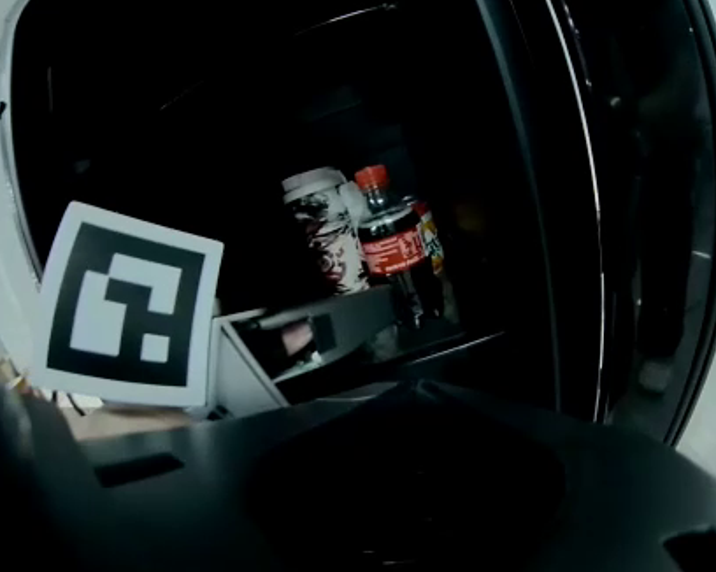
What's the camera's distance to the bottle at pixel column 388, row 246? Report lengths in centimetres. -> about 22.4cm
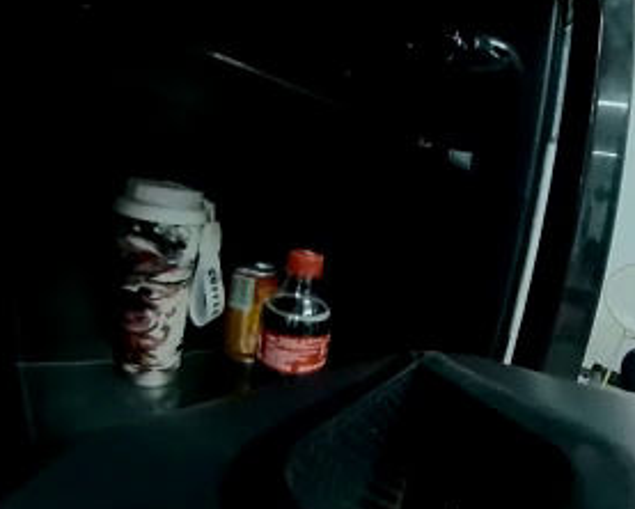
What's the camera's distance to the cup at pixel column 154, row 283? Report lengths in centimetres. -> about 30.7cm
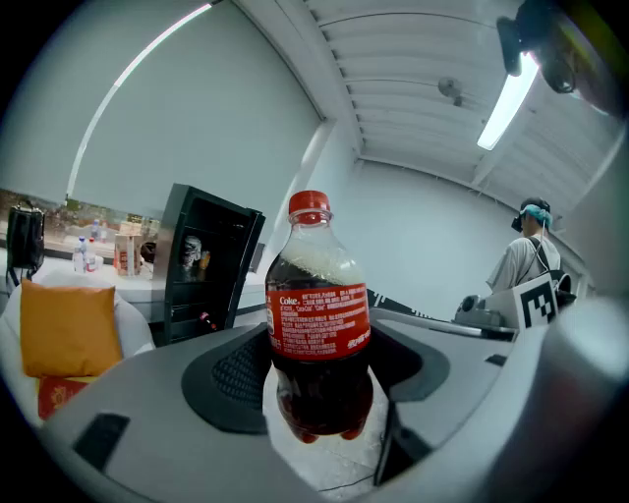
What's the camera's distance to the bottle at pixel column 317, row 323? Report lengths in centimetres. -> about 7.2cm
